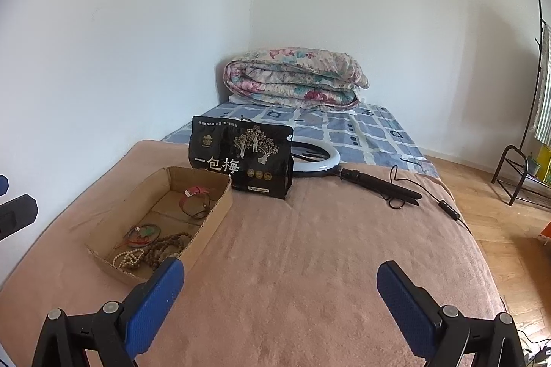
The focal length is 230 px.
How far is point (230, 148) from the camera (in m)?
0.483
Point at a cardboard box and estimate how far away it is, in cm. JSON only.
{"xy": [153, 202], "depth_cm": 43.5}
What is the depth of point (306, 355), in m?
0.230
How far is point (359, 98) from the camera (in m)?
1.073
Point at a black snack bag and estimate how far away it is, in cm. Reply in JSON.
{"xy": [254, 152], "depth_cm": 47.2}
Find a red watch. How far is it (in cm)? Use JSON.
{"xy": [193, 192], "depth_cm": 38.9}
